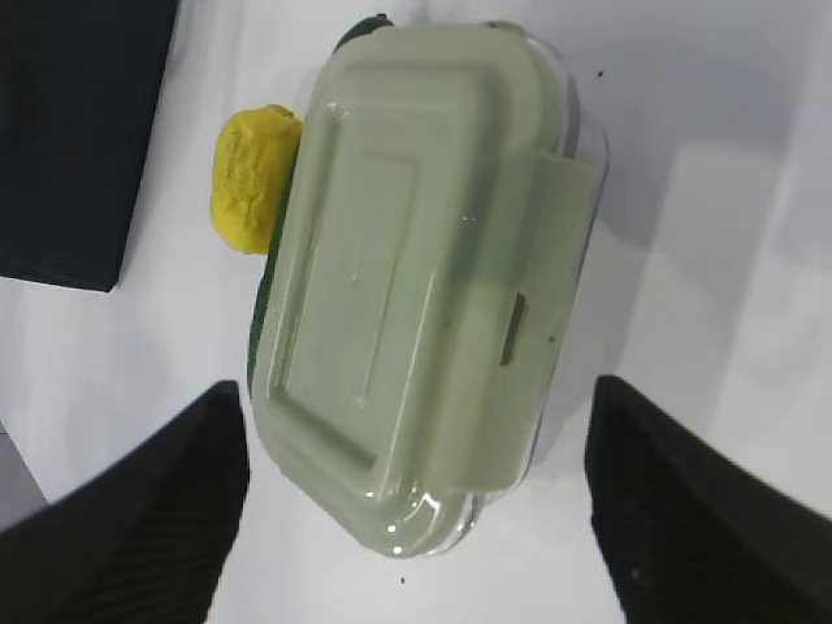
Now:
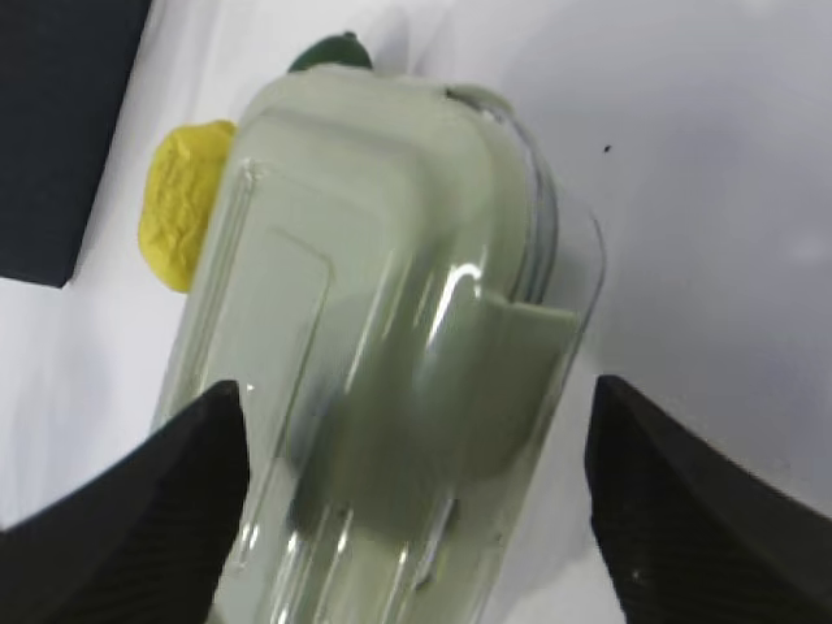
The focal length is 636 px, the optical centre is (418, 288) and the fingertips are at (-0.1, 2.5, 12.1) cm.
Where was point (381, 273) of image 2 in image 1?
[458, 161]
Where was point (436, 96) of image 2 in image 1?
[484, 24]
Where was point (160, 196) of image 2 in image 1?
[230, 172]
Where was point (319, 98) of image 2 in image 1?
[388, 48]
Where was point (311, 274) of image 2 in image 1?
[399, 177]
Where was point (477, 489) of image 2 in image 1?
[539, 294]
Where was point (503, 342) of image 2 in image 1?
[550, 184]
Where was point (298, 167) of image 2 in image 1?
[381, 97]
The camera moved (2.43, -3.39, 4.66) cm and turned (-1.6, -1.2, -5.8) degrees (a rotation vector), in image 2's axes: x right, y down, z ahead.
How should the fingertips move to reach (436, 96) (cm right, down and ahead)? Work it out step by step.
Same point in image 1: (484, 24)
Lens distortion: small
With the camera's turn undone = (484, 24) rotated by (1.6, 1.2, 5.8) degrees = (526, 11)
Shift in x = 526 - 436 = 90 px
Pixels from centre = 526 - 418 = 108 px
Depth = (focal length · move right - pixels from centre · move ahead) / shift = (636 · 2.43 - 108 · 4.66) / 90 = (1545.48 - 503.28) / 90 = 1042.2 / 90 = 11.6 cm
Right of the camera = (x - centre x) · depth / focal length = (436 - 418) · 11.6 / 636 = 0.3 cm
Down from the camera = (y - centre y) · depth / focal length = (96 - 288) · 11.6 / 636 = -3.5 cm
Offset = (right, down, depth) - fingertips = (0.3, -3.5, 11.6) - (-0.1, 2.5, 12.1) = (0.4, -6.0, -0.5) cm
If I closed now, would that point be between the fingertips? no
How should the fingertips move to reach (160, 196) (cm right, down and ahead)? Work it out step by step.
Same point in image 1: (230, 172)
Lens distortion: small
With the camera's turn undone = (230, 172) rotated by (1.6, 1.2, 5.8) degrees = (257, 137)
Shift in x = 257 - 160 = 97 px
Pixels from centre = 257 - 418 = -161 px
Depth = (focal length · move right - pixels from centre · move ahead) / shift = (636 · 2.43 - (-161) · 4.66) / 97 = (1545.48 - (-750.26)) / 97 = 2295.74 / 97 = 23.7 cm
Right of the camera = (x - centre x) · depth / focal length = (160 - 418) · 23.7 / 636 = -9.6 cm
Down from the camera = (y - centre y) · depth / focal length = (196 - 288) · 23.7 / 636 = -3.4 cm
Offset = (right, down, depth) - fingertips = (-9.6, -3.4, 23.7) - (-0.1, 2.5, 12.1) = (-9.5, -5.9, 11.6) cm
If I closed now, would that point be between the fingertips? no
